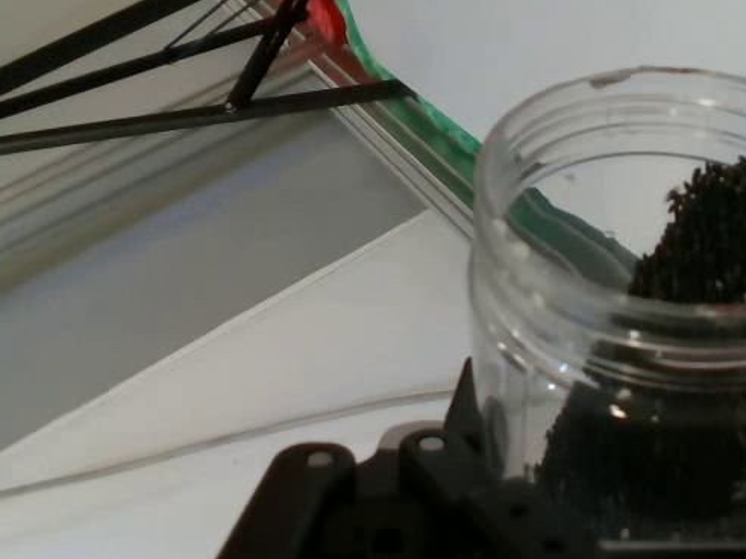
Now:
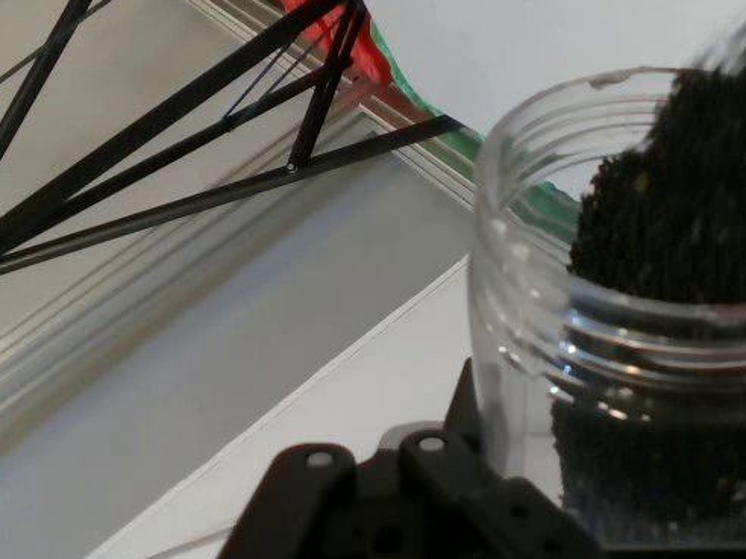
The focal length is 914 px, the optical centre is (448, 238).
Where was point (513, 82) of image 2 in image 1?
[470, 52]
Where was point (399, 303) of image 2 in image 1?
[319, 265]
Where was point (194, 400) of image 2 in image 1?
[91, 335]
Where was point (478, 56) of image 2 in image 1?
[439, 21]
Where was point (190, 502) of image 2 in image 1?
[71, 437]
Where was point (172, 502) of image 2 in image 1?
[52, 435]
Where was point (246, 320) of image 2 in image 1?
[157, 261]
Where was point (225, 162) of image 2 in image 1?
[158, 97]
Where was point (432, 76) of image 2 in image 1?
[388, 36]
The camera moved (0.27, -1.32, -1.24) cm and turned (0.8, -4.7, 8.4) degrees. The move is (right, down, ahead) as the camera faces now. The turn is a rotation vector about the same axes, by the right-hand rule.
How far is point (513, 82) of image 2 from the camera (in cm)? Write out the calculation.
Match in image 1: (470, 52)
Lens distortion: small
With the camera's turn undone = (470, 52) rotated by (-0.8, 4.7, -8.4) degrees = (518, 58)
Disparity in y = 58 - 82 = -24 px
Pixels from centre = 58 - 238 = -180 px
Depth = (focal length · move down - pixels from centre · move ahead) / disparity = (914 · (-1.32) - (-180) · (-1.24)) / (-24) = (-1206.48 - 223.2) / (-24) = -1429.68 / (-24) = 59.6 cm
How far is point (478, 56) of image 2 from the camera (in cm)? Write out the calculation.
Match in image 1: (439, 21)
Lens distortion: small
With the camera's turn undone = (439, 21) rotated by (-0.8, 4.7, -8.4) degrees = (483, 32)
Disparity in y = 32 - 56 = -24 px
Pixels from centre = 32 - 238 = -206 px
Depth = (focal length · move down - pixels from centre · move ahead) / disparity = (914 · (-1.32) - (-206) · (-1.24)) / (-24) = (-1206.48 - 255.44) / (-24) = -1461.92 / (-24) = 60.9 cm
